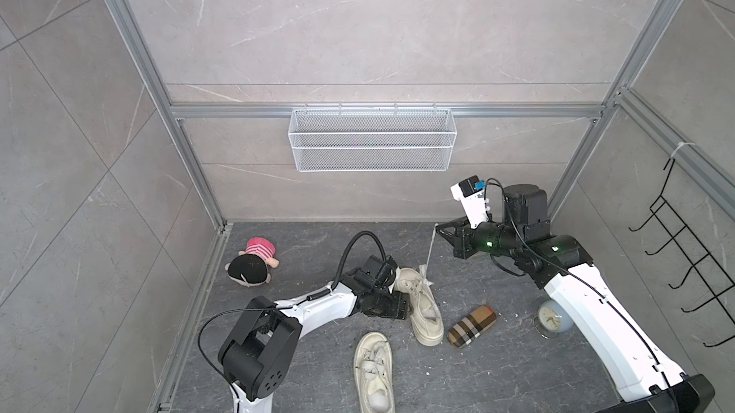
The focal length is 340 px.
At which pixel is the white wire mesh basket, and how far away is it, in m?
(315, 146), 0.956 m
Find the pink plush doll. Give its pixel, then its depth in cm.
(251, 266), 99.3 cm
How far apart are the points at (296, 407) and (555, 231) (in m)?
1.07
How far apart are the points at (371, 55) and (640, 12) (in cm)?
61.7
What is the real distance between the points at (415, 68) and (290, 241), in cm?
66.1
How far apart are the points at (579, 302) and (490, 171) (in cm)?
72.0
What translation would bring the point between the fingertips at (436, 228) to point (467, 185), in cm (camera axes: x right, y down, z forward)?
3.4, -7.1, -11.2
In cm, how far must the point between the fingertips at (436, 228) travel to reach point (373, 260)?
15.3
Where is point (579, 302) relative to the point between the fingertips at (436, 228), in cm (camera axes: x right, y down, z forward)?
14.9, 12.0, -25.7
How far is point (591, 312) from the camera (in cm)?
46.6
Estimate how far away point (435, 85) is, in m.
0.90
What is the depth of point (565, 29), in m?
0.80
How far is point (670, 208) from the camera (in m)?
0.76
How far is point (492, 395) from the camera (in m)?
0.85
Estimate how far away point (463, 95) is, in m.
0.92
